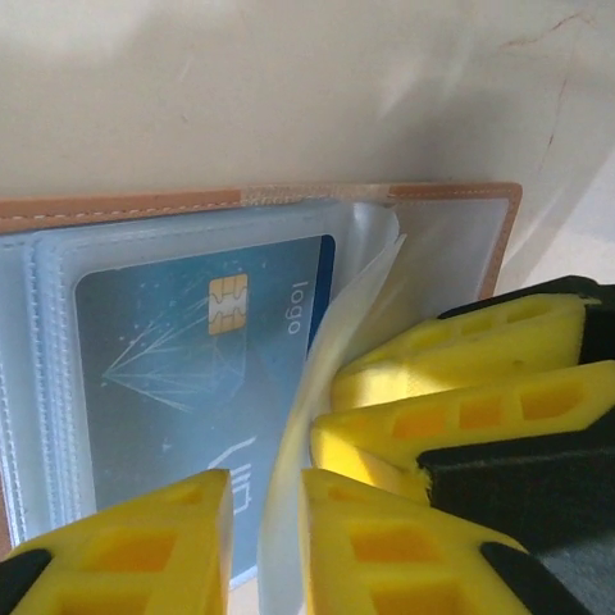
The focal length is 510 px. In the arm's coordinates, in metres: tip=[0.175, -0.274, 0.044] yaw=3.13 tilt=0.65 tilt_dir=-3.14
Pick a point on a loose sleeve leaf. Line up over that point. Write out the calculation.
Loose sleeve leaf: at (340, 322)
Where the gripper would land: (211, 442)
Offset right in the image ≈ 0.038 m
Offset up in the image ≈ 0.015 m
Image right, in the arm's axes = (cos(yaw), sin(yaw)) = (cos(3.13), sin(3.13)) = (-1.000, 0.012)
Image up, in the arm's axes = (-sin(yaw), cos(yaw)) = (-0.012, -1.000)
Move = offset right × image right + offset up × image up = 0.038 × (-1.000, 0.012) + 0.015 × (-0.012, -1.000) = (-0.038, -0.015) m
New position = tip + move = (0.175, -0.274) + (-0.038, -0.015) = (0.137, -0.289) m
Distance to move = √((-0.038)² + (-0.015)²) = 0.041 m
Lined up already (within 0.02 m)? 0.041 ≥ 0.02, so no
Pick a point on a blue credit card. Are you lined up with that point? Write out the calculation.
Blue credit card: at (181, 386)
Where the gripper would land: (211, 442)
Offset right in the image ≈ -0.006 m
Offset up in the image ≈ 0.017 m
Image right, in the arm's axes = (cos(yaw), sin(yaw)) = (cos(3.13), sin(3.13)) = (-1.000, 0.012)
Image up, in the arm's axes = (-sin(yaw), cos(yaw)) = (-0.012, -1.000)
Move = offset right × image right + offset up × image up = -0.006 × (-1.000, 0.012) + 0.017 × (-0.012, -1.000) = (0.006, -0.017) m
New position = tip + move = (0.175, -0.274) + (0.006, -0.017) = (0.181, -0.291) m
Distance to move = √(0.006² + (-0.017)²) = 0.018 m
Lined up (within 0.02 m)? 0.018 < 0.02, so yes
